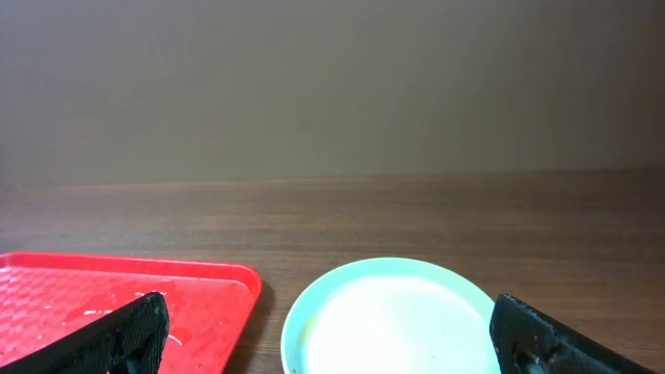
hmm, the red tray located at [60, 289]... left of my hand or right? Easy: left.
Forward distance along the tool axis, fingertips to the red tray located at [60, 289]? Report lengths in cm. 23.3 cm ahead.
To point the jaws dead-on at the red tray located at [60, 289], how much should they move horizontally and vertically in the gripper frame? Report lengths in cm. The gripper should go 31.9 cm left and 20.4 cm down.
